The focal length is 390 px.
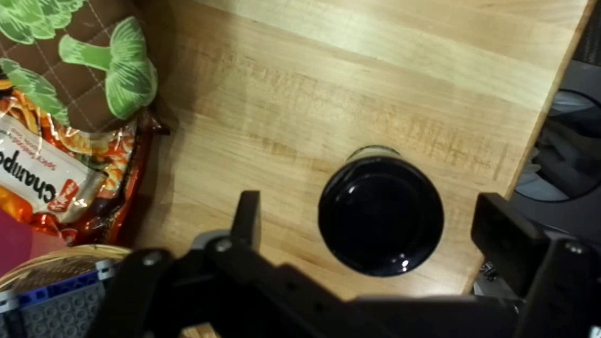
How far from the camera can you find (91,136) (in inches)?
10.71

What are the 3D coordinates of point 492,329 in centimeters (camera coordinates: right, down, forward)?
(4.2, 3.5, 8.6)

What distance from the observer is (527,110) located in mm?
260

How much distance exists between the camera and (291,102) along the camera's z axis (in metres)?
0.29

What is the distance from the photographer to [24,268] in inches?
10.40

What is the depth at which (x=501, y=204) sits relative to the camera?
0.476 ft

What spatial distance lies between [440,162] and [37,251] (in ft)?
1.10

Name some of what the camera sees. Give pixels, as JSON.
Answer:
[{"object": "purple bowl", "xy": [0, 215]}]

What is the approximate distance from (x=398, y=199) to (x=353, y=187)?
1.9 centimetres

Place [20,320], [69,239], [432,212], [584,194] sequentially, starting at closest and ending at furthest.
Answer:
[432,212] → [20,320] → [69,239] → [584,194]

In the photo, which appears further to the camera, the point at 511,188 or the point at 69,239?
the point at 69,239

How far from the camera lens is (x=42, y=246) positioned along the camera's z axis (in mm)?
331

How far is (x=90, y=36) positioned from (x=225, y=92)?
0.10 m

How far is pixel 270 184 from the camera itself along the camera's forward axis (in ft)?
0.96

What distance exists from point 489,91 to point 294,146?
0.14m

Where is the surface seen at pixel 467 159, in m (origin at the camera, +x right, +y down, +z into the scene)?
(0.113, -0.006, 0.267)

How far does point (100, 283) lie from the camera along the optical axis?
10.06 inches
